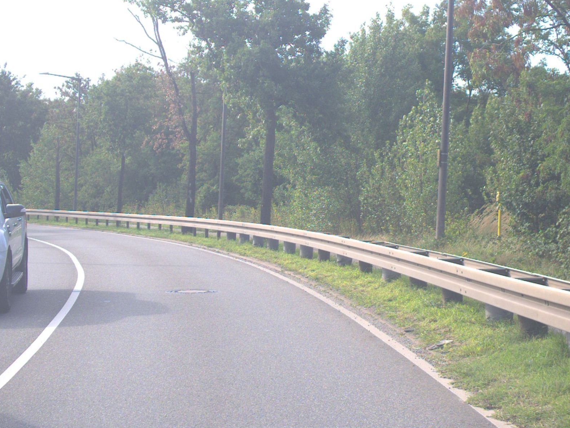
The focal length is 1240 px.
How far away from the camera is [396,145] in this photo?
45.0 meters

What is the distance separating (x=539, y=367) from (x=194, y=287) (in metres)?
10.9

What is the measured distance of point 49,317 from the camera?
15.6m

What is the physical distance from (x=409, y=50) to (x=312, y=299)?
3002cm

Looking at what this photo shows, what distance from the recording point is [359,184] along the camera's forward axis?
46.9 m

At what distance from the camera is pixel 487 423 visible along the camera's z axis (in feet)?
26.6

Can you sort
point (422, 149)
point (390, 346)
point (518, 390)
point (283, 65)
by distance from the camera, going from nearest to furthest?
point (518, 390) → point (390, 346) → point (283, 65) → point (422, 149)

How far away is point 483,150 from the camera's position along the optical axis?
4869 centimetres

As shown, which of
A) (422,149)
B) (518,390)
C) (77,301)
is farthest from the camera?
(422,149)

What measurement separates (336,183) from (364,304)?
29022mm

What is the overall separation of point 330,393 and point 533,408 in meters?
1.82

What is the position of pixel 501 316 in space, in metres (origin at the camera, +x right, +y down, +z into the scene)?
(2.14, 1.01, 12.23)

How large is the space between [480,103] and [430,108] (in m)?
22.4

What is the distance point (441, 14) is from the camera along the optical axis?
61998 mm

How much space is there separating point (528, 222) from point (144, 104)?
3574 cm

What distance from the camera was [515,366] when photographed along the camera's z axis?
9.69 m

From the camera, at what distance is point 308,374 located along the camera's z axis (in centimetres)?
1055

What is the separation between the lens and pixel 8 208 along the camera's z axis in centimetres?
1703

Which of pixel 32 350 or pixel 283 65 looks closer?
pixel 32 350

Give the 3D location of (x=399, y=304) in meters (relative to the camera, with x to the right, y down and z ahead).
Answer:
(1.44, 1.12, 15.50)

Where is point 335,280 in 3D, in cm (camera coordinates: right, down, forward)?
(80, 106, 1963)

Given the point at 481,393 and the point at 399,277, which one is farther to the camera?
the point at 399,277

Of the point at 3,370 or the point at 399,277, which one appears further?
the point at 399,277
